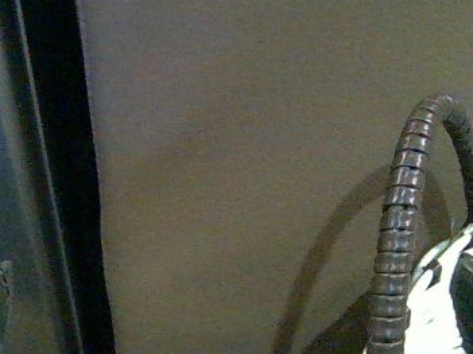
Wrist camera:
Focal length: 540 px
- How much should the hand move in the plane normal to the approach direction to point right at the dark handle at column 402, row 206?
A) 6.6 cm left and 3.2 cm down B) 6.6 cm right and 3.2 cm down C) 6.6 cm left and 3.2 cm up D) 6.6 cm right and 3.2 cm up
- B) 6.6 cm right and 3.2 cm down
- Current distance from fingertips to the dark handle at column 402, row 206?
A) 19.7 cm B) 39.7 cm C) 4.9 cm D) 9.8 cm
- D) 9.8 cm
